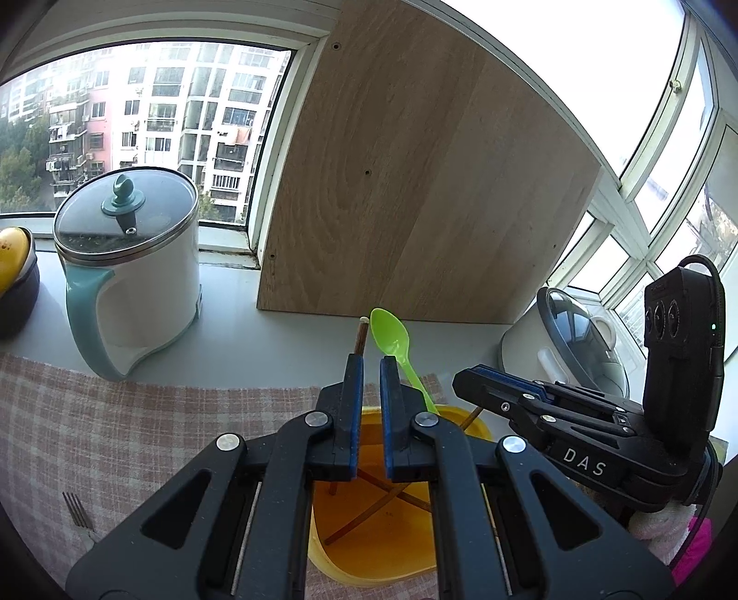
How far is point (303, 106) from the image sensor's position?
0.227m

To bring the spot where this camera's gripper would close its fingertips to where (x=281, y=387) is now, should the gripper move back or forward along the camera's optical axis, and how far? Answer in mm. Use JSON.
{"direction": "forward", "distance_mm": 168}

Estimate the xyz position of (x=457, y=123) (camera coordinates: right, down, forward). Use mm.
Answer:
(102, -195, 279)

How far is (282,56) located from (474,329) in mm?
550

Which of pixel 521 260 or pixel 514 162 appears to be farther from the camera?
pixel 521 260

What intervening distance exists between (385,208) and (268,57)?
0.835ft

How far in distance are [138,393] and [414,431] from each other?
0.295 metres

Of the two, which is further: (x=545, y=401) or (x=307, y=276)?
(x=307, y=276)

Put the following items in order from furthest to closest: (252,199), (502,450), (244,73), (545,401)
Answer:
(252,199) → (244,73) → (545,401) → (502,450)

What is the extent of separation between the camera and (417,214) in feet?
1.128

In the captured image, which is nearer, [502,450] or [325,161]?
[502,450]

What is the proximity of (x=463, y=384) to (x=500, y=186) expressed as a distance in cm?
30.9

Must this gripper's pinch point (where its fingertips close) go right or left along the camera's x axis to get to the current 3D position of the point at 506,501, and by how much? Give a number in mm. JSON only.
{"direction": "right", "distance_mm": 34}

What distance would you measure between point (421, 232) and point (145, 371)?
0.376 m

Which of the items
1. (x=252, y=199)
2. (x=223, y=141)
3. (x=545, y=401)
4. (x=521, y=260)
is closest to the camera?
(x=545, y=401)

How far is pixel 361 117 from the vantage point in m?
0.250

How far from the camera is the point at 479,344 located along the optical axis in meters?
0.496

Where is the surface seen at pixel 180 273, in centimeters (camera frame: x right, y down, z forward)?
(-18.4, -1.8, 23.1)

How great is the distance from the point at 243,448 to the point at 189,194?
0.266 metres

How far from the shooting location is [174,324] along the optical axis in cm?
25.1

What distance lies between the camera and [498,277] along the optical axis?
0.472 metres

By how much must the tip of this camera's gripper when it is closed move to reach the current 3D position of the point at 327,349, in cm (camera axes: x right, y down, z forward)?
(-5.6, 4.0, 23.2)

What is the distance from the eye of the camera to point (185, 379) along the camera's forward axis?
25.0 centimetres

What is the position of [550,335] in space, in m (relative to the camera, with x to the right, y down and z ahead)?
(0.253, 0.061, 0.339)

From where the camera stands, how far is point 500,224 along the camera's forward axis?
39.6 centimetres

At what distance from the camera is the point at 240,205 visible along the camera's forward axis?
39.8 centimetres

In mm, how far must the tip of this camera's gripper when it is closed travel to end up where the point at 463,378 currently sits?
64
